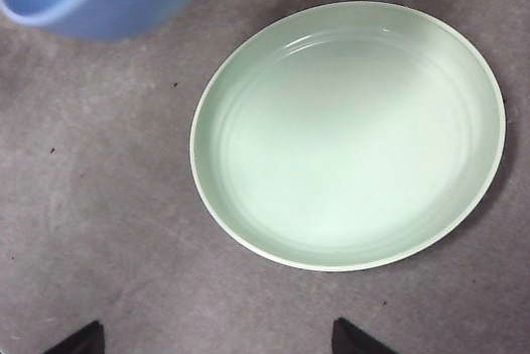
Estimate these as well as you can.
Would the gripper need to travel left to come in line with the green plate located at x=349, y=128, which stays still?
No.
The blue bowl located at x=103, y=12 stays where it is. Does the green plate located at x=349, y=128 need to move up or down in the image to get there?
Up.
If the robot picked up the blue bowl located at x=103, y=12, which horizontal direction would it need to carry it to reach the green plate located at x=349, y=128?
Right.
